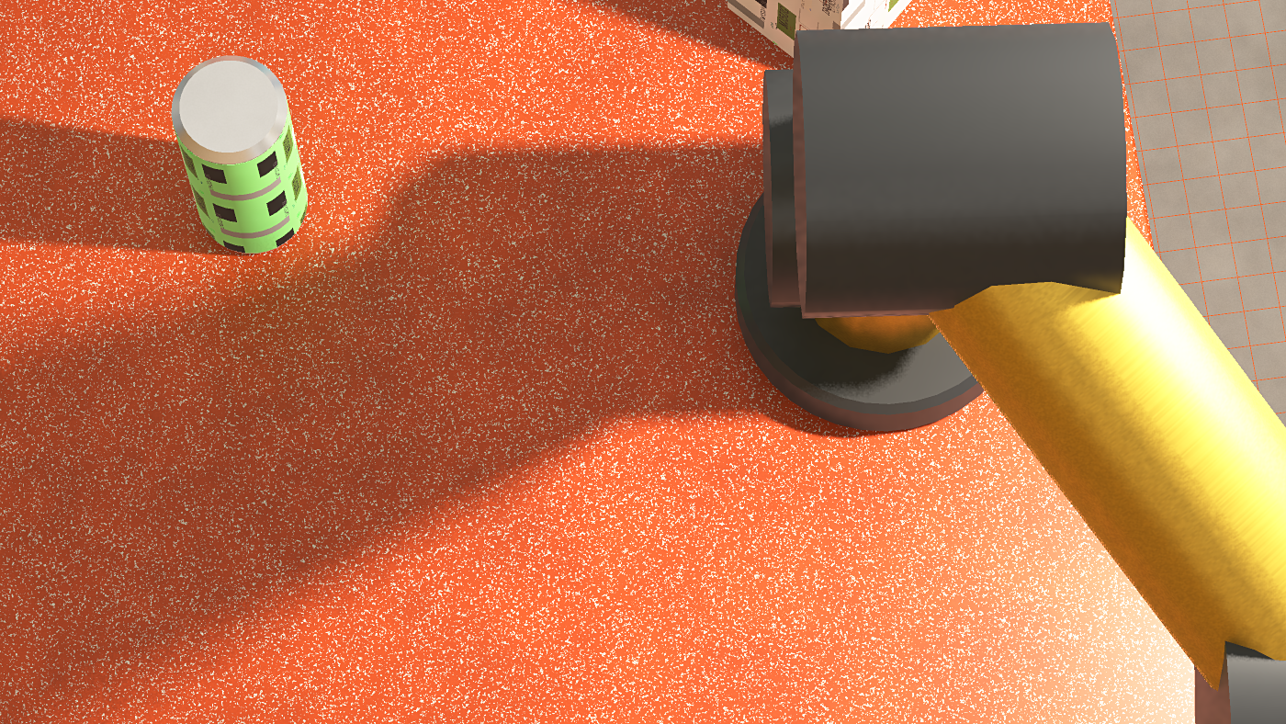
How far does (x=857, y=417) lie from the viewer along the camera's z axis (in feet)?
7.004

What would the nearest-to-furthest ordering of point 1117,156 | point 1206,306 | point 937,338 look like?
point 1117,156 < point 937,338 < point 1206,306

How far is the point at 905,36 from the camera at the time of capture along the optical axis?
1.659 metres

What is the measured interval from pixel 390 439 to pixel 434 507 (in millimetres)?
40

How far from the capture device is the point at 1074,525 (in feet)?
7.027

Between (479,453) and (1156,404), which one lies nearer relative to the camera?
(1156,404)

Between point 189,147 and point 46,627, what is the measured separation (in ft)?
0.800

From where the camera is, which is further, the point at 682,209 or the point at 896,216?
the point at 682,209

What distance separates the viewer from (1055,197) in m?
1.626

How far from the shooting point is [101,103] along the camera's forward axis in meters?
2.207

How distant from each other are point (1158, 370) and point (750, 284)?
50.2 cm

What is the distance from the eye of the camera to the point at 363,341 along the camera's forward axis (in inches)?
85.44

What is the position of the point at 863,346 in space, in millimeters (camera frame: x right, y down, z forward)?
(104, -7, 2128)

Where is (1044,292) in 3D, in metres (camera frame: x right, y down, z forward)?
(0.146, -0.025, 1.648)

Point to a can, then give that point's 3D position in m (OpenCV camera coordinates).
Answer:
(240, 153), at (-0.183, -0.095, 2.058)

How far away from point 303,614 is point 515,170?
0.795 feet

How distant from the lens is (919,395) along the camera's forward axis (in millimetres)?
2125

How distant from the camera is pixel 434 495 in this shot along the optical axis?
2147 millimetres
